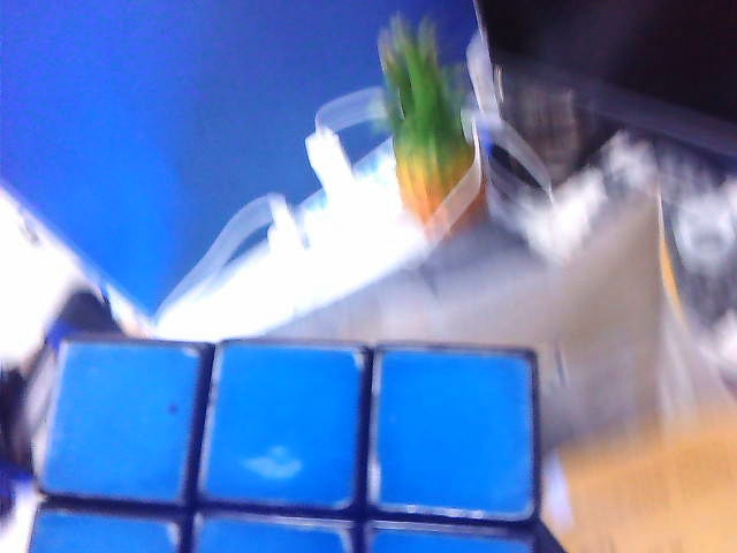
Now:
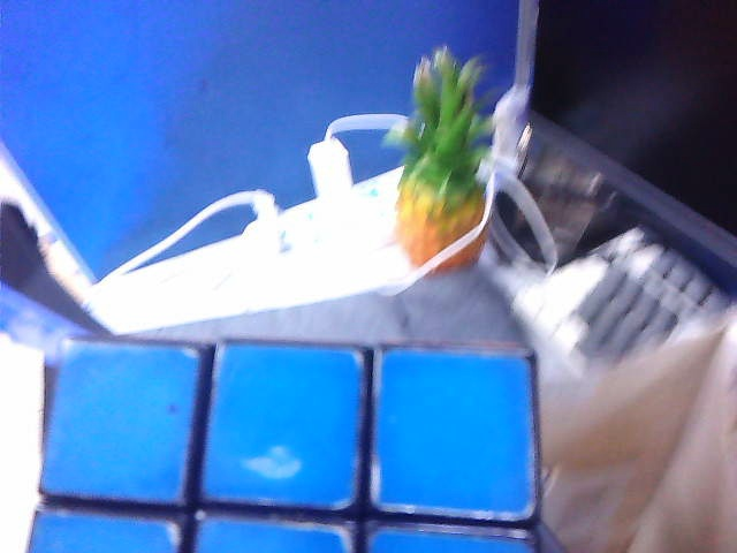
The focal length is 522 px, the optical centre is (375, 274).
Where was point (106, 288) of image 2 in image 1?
[161, 317]
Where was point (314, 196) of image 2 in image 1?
[320, 186]
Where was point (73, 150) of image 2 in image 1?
[99, 202]
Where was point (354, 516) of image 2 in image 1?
moved
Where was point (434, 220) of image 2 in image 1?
[432, 176]
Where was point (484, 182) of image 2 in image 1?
[468, 129]
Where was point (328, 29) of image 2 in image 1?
[291, 29]
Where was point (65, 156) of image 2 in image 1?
[94, 209]
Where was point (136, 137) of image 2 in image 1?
[150, 176]
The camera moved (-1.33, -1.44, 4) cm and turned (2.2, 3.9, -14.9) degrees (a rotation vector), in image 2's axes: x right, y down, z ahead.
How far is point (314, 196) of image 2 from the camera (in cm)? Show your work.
Match in image 1: (320, 186)
Lens distortion: small
Corrected for the turn = (320, 186) rotated by (-2.2, -3.9, 14.9) degrees = (307, 190)
Disparity in x = 307 − 314 = -7 px, too small to triangulate
Depth by eye ≈ 65.7 cm
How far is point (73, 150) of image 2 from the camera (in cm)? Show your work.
Match in image 1: (99, 202)
Lens distortion: small
Corrected for the turn = (99, 202) rotated by (-2.2, -3.9, 14.9) degrees = (81, 145)
Disparity in x = 81 − 73 = 8 px, too small to triangulate
Depth by eye ≈ 51.3 cm
